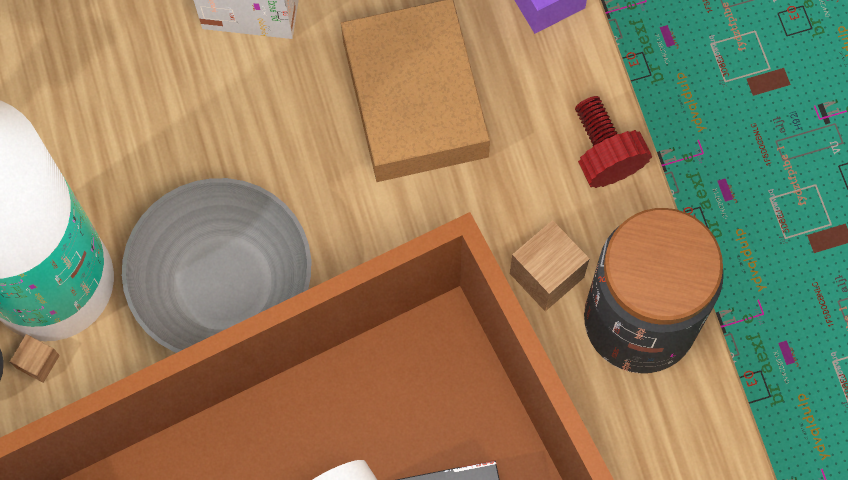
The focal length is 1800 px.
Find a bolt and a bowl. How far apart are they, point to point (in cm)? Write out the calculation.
Bolt: pixel (609, 147), depth ~ 122.5 cm
Bowl: pixel (212, 260), depth ~ 124.9 cm
Offset in the image plane ~ 28.3 cm
Depth offset = 124.9 - 122.5 = 2.4 cm
Straight-line distance = sqrt(offset in the image plane**2 + depth offset**2) = sqrt(28.3**2 + 2.4**2) = 28.4 cm
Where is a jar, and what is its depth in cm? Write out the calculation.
Pixel: (653, 290)
Edge pixels: (598, 263), (706, 317)
Apparent span = sqrt((706 - 598)**2 + (317 - 263)**2) = 121 px
True span ~ 7.5 cm
Distance from the camera = focal length * true span / apparent span = 1800 * 7.5 / 121 = 111.6 cm
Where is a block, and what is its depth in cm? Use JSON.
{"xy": [548, 265], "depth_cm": 120.2}
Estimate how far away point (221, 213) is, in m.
1.247
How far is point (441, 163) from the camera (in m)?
1.262
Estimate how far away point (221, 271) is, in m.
1.246
